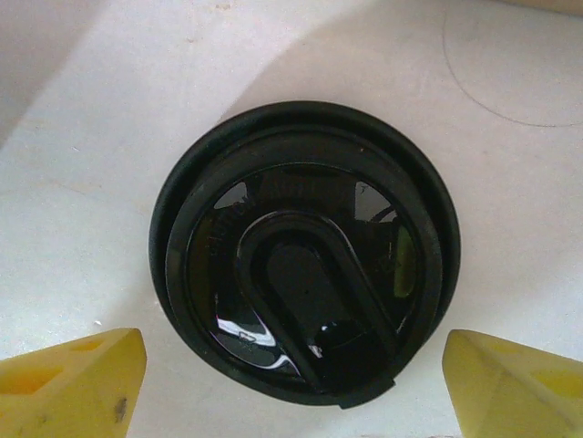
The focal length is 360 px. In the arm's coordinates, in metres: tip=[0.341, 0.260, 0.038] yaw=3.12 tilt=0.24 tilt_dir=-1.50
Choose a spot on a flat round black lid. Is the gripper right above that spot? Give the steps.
Flat round black lid: at (305, 251)
Where the gripper would land: (294, 345)
Offset right in the image ≈ 0.002 m
Offset up in the image ≈ 0.026 m
Image right, in the arm's axes = (cos(yaw), sin(yaw)) = (cos(3.12), sin(3.12)) = (-1.000, 0.022)
Image up, in the arm's axes = (-sin(yaw), cos(yaw)) = (-0.022, -1.000)
Move = offset right * image right + offset up * image up = 0.002 * (-1.000, 0.022) + 0.026 * (-0.022, -1.000) = (-0.003, -0.026) m
New position = tip + move = (0.341, 0.260) + (-0.003, -0.026) = (0.338, 0.234) m
Distance to move = sqrt((-0.003)^2 + (-0.026)^2) = 0.026 m
Lined up (within 0.02 m)? 0.026 >= 0.02, so no
